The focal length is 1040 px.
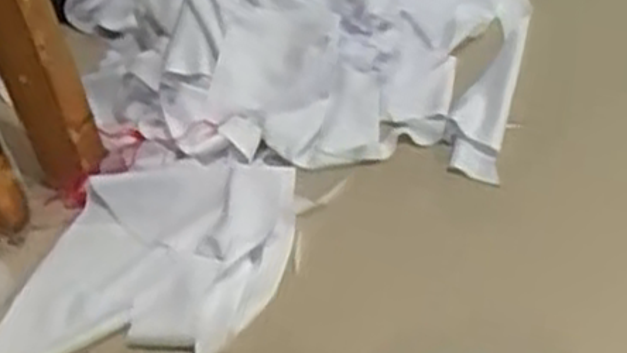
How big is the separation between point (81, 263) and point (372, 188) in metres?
0.215

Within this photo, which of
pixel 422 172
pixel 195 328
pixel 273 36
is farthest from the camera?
pixel 273 36

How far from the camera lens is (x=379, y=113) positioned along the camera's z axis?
2.709ft

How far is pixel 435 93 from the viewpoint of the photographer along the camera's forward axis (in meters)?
0.825

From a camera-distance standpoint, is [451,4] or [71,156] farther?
[451,4]

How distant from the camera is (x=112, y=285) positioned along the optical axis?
73.1 cm

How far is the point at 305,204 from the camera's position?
0.767 meters

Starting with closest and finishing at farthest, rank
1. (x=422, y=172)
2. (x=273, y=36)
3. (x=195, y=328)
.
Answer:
(x=195, y=328)
(x=422, y=172)
(x=273, y=36)

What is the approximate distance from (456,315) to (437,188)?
4.76 inches

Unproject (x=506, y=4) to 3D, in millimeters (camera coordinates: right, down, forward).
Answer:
(170, -152, 907)

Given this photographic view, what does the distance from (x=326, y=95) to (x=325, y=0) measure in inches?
4.55

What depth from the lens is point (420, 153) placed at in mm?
786

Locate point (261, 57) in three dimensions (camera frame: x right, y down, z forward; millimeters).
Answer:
(-42, -97, 857)

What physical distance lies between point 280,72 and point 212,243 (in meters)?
0.181

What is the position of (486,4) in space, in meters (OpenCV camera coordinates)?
(0.152, -0.152, 0.909)

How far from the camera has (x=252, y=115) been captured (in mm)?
821

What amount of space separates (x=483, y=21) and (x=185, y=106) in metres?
0.265

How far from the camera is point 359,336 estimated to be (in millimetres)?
679

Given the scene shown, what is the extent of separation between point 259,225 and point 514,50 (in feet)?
0.902

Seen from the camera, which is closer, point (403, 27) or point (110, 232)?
point (110, 232)

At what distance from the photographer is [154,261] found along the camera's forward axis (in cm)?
74.6

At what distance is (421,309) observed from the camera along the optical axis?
68.5 cm

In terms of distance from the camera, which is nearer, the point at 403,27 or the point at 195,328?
the point at 195,328
